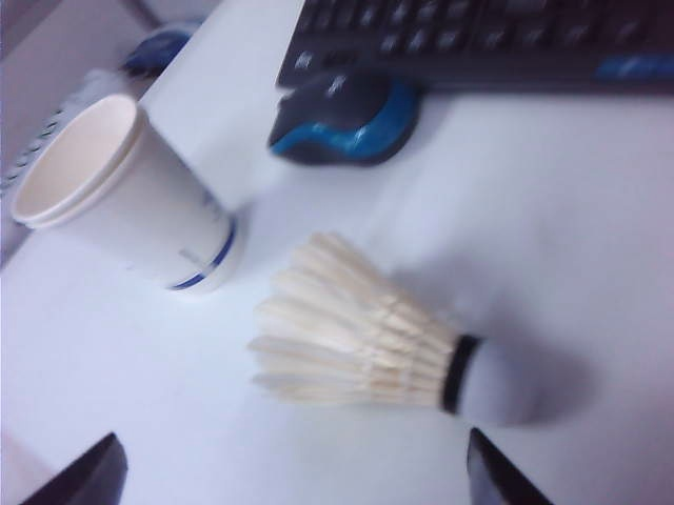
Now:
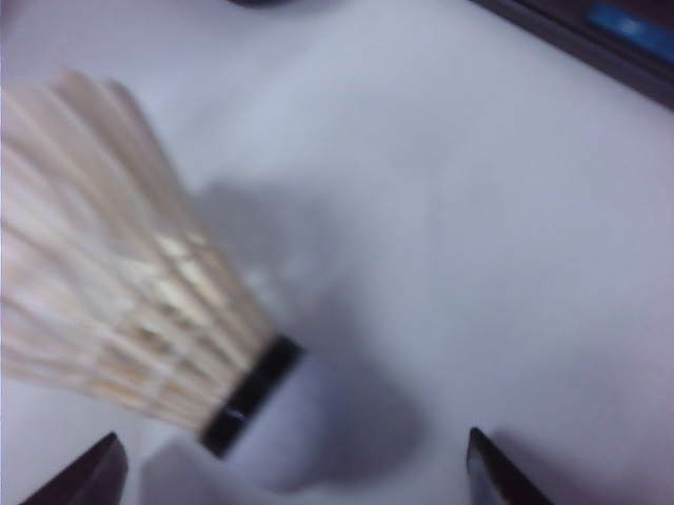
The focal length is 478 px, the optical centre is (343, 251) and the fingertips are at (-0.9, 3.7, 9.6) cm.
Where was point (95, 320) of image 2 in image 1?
[364, 344]
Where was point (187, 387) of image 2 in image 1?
[423, 371]
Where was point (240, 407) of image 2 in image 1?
[455, 376]
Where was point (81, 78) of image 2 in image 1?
[319, 235]
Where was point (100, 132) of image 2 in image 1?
[338, 256]
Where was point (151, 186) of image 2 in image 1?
[369, 273]
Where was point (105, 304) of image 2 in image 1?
[365, 335]
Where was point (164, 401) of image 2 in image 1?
[414, 383]
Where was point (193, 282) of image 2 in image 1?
[406, 313]
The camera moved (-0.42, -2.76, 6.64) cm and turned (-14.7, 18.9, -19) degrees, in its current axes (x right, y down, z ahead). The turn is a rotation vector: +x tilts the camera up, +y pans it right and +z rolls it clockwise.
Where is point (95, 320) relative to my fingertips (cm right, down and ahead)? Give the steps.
In image 1: (364, 344)
Lens distortion: small
Corrected for the turn = (364, 344) rotated by (14.7, -18.9, 19) degrees = (193, 198)
Shift in y = 198 − 320 = -122 px
Pixels from centre = 198 − 251 = -53 px
Depth = (focal length × move down − pixels from centre × move ahead) ÷ shift = (478 × (-2.76) − (-53) × 6.64) ÷ (-122) = (-1319.28 − (-351.92)) ÷ (-122) = -967.36 ÷ (-122) = 7.9 cm
Right of the camera = (x − centre x) × depth ÷ focal length = (95 − 343) × 7.9 ÷ 478 = -4.1 cm
Down from the camera = (y − centre y) × depth ÷ focal length = (320 − 251) × 7.9 ÷ 478 = 1.1 cm
From the fingertips = (right, down, depth) − fingertips = (-4.1, 1.1, 7.9) − (-0.9, 3.7, 9.6) = (-3.2, -2.6, -1.7) cm
Between the fingers? no
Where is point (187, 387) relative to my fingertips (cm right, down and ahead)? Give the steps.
In image 1: (423, 371)
Lens distortion: small
Corrected for the turn = (423, 371) rotated by (14.7, -18.9, 19) degrees = (243, 240)
Shift in y = 240 − 387 = -147 px
Pixels from centre = 240 − 251 = -11 px
Depth = (focal length × move down − pixels from centre × move ahead) ÷ shift = (478 × (-2.76) − (-11) × 6.64) ÷ (-147) = (-1319.28 − (-73.04)) ÷ (-147) = -1246.24 ÷ (-147) = 8.5 cm
Right of the camera = (x − centre x) × depth ÷ focal length = (187 − 343) × 8.5 ÷ 478 = -2.8 cm
Down from the camera = (y − centre y) × depth ÷ focal length = (387 − 251) × 8.5 ÷ 478 = 2.4 cm
From the fingertips = (right, down, depth) − fingertips = (-2.8, 2.4, 8.5) − (-0.9, 3.7, 9.6) = (-1.9, -1.3, -1.1) cm
Between the fingers? maybe
